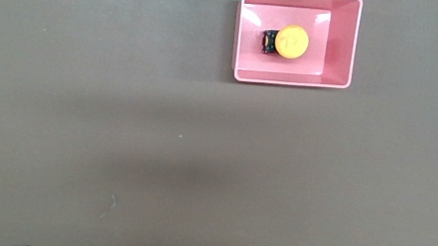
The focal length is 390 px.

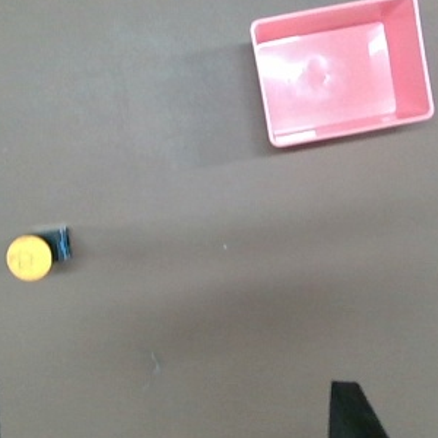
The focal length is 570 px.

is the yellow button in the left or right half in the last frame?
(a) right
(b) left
(b) left
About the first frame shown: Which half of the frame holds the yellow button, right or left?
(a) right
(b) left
(a) right
